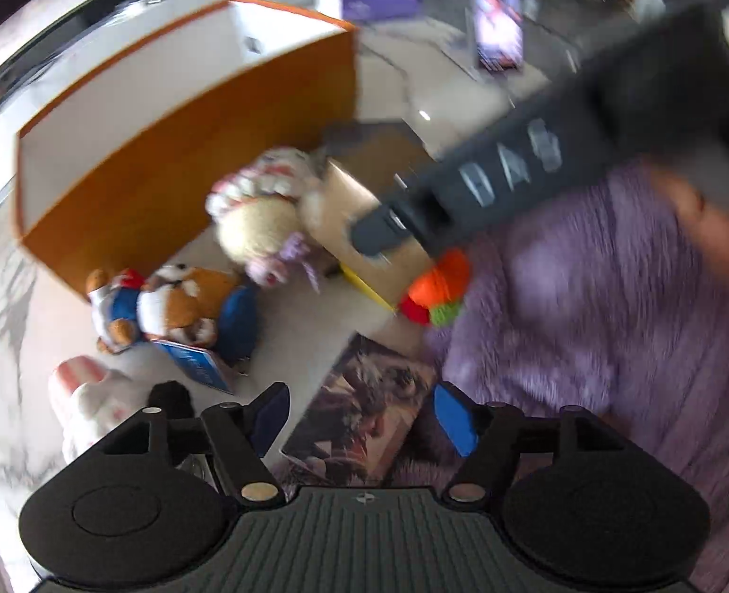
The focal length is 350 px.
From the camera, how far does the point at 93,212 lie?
0.157m

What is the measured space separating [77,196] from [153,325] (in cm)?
8.9

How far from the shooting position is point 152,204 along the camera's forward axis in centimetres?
19.1

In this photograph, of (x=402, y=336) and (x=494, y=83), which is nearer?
(x=402, y=336)

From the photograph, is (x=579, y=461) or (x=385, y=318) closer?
(x=579, y=461)

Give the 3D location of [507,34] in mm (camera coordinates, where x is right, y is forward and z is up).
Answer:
(176, 316, 324)

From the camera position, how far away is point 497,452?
0.072 meters

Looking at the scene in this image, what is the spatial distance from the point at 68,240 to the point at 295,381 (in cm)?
16.6

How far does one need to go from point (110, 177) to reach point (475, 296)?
0.748 feet

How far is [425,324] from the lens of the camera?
207 millimetres

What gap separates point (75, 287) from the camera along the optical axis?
177 millimetres

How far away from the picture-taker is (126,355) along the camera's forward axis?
0.195m

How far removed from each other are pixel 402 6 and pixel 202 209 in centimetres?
44.1

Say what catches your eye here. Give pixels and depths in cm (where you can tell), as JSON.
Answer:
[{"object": "orange box", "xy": [175, 145], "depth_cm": 17.6}, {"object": "illustrated card pack", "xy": [364, 415]}, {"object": "purple fleece", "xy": [600, 320]}, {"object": "orange crochet ball", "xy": [439, 282]}]

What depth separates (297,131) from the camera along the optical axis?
0.247 m

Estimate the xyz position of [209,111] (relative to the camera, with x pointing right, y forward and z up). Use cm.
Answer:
(-9.4, 17.8, 11.3)

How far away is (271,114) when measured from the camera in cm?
21.7

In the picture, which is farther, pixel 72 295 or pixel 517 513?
pixel 72 295
